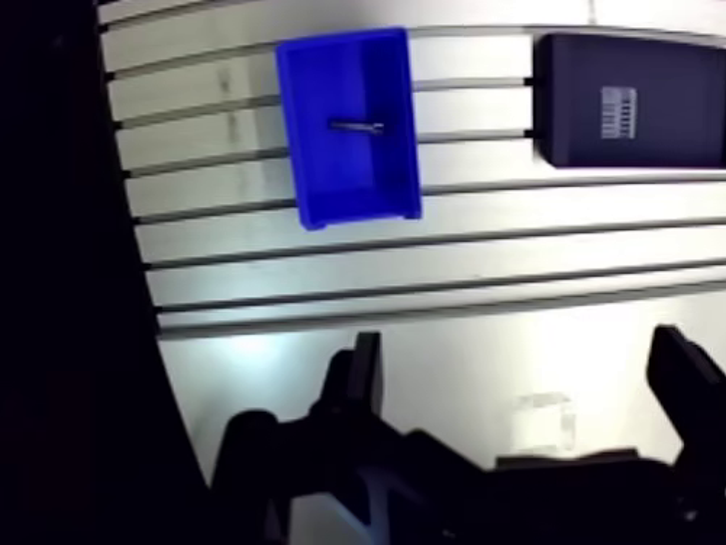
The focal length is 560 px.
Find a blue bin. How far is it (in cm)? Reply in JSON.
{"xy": [347, 186], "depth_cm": 51.2}
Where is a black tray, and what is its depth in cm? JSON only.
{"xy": [593, 144], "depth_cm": 50.7}
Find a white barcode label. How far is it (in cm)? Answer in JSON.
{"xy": [616, 113], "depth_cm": 49.6}
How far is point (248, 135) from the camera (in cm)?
48.9
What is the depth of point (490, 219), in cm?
53.9
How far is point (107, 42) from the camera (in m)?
0.437
